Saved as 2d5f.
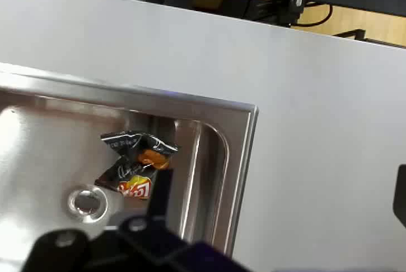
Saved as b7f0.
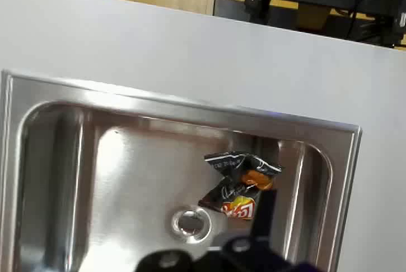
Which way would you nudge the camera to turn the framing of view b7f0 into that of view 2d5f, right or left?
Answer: Right.
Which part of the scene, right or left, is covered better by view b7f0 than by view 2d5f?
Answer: Left.
